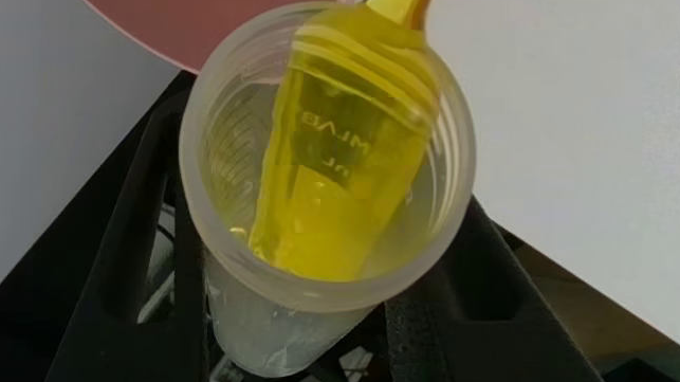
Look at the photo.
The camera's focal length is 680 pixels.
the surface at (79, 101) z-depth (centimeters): 57.8
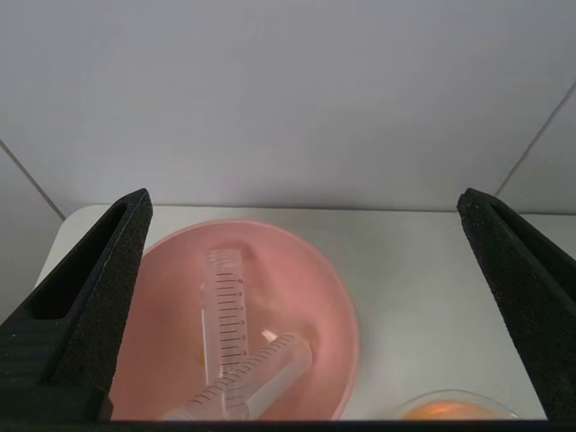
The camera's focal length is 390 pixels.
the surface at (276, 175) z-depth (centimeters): 32.0
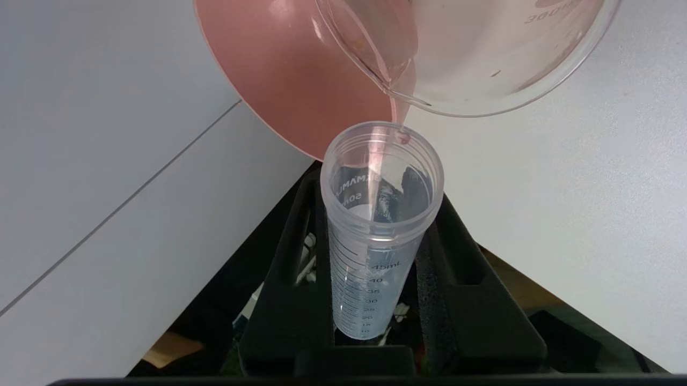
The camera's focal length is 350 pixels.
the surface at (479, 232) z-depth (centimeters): 35.4
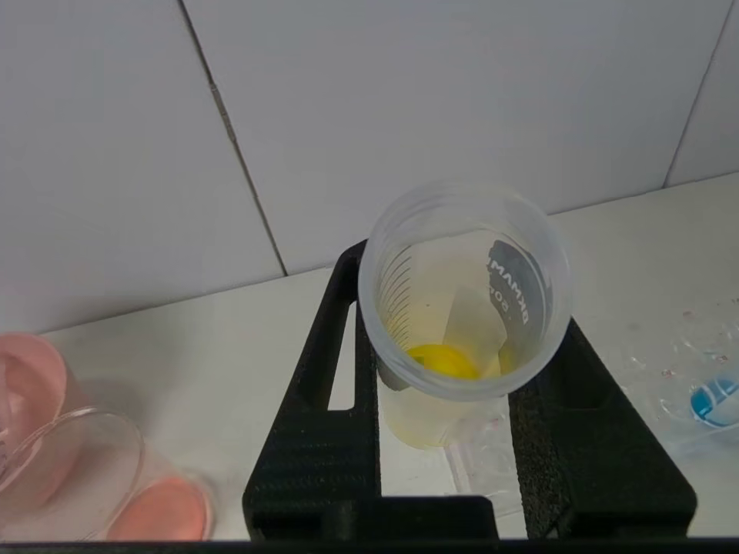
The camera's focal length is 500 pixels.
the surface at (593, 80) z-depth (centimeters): 39.7
